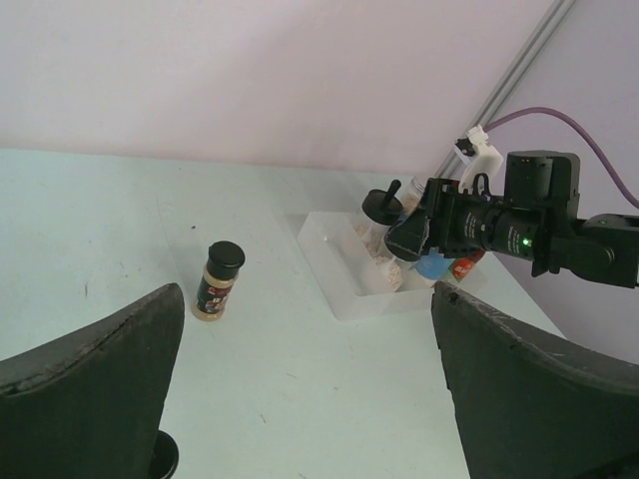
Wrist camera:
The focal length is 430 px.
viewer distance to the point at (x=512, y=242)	478 millimeters
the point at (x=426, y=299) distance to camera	686 millimeters
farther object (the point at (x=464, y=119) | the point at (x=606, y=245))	the point at (x=464, y=119)
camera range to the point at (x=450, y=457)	522 millimeters
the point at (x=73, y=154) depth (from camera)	641 millimeters
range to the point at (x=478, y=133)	527 millimeters
